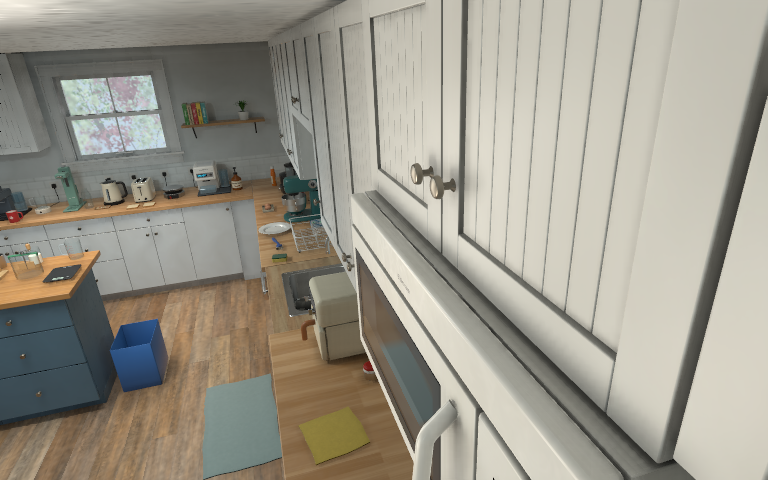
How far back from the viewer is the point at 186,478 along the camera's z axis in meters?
2.592

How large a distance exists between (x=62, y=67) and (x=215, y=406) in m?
3.426

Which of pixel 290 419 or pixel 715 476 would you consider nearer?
pixel 715 476

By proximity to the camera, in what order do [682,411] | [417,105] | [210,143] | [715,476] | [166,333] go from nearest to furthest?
[715,476] → [682,411] → [417,105] → [166,333] → [210,143]

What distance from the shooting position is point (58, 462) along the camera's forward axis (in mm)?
2739

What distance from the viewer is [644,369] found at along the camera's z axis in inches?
12.66

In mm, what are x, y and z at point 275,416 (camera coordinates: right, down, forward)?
(-705, 1147, 2992)

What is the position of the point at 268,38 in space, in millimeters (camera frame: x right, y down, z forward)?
(-962, -1678, 3836)

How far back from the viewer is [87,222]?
4191 mm

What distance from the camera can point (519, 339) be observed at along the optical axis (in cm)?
47.9

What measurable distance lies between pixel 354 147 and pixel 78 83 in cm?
720.8

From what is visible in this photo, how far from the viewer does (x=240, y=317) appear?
13.638ft

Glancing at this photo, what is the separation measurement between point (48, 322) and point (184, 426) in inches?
41.23

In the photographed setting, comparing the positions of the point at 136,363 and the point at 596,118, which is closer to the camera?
the point at 596,118

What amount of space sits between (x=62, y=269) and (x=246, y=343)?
1.400 m

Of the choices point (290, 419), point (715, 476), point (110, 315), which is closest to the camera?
point (715, 476)

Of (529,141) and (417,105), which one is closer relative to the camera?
(529,141)

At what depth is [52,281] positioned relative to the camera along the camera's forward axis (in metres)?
2.894

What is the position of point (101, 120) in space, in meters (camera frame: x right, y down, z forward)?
(-4.218, -1.784, 6.877)

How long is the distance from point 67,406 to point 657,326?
3.819 meters

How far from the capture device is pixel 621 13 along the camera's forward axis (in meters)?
0.303

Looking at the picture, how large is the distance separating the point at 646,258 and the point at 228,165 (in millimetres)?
5048

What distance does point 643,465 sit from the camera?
33.2 cm
